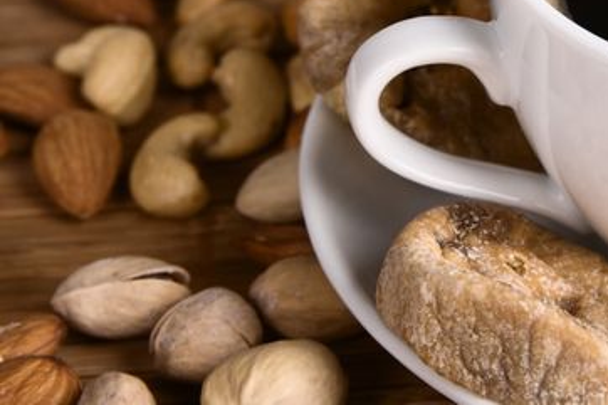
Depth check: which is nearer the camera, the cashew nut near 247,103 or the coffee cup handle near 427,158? The coffee cup handle is closer.
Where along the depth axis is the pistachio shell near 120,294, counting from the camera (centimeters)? 29.2 cm, roughly.
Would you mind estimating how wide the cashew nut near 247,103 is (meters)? roughly 0.010 m
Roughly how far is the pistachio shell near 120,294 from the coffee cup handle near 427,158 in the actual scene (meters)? I'd say 0.049 m.
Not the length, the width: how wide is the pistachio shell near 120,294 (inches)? Somewhere near 0.4 in.
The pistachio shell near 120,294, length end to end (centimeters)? 2.0 cm.
